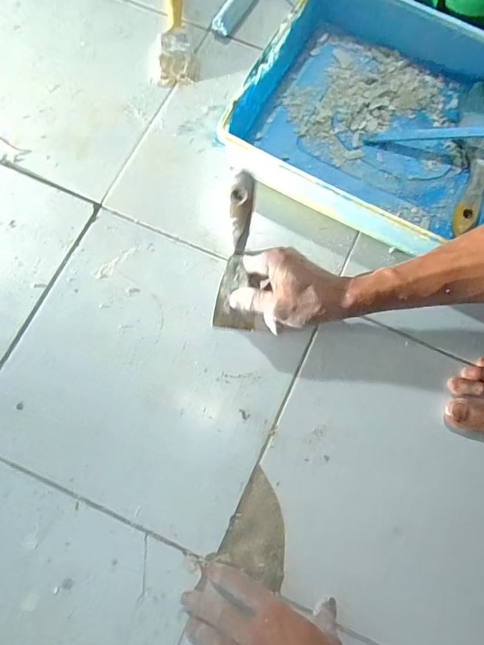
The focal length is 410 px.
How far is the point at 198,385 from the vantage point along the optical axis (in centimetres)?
46.0

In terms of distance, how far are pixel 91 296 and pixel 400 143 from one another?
42.4 cm

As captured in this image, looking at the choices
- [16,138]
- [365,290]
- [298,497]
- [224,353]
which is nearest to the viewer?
[365,290]

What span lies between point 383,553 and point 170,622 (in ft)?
0.72

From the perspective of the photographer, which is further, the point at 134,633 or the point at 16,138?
the point at 16,138

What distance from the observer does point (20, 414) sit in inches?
18.13

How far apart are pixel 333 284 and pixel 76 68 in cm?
46.1

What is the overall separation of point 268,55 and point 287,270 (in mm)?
282

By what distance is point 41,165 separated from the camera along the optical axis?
538mm

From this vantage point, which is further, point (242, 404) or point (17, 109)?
point (17, 109)

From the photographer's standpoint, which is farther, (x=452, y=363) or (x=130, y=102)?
(x=130, y=102)

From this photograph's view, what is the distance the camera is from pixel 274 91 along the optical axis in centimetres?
54.3

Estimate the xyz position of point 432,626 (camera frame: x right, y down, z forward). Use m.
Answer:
(0.185, 0.295, 0.385)

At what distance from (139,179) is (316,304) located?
29.3 centimetres

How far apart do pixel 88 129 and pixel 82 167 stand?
0.06 metres

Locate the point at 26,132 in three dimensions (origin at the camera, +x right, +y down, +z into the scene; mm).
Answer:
(-273, -242, 551)

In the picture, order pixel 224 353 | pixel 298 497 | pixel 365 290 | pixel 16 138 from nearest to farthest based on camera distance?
1. pixel 365 290
2. pixel 298 497
3. pixel 224 353
4. pixel 16 138

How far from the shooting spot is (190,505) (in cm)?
43.0

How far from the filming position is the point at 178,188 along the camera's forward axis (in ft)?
1.73

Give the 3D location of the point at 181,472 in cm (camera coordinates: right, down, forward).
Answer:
(-6.3, 15.9, 44.0)

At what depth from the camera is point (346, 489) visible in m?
0.43

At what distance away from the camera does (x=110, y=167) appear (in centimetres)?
53.5

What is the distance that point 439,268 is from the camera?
35.6 centimetres
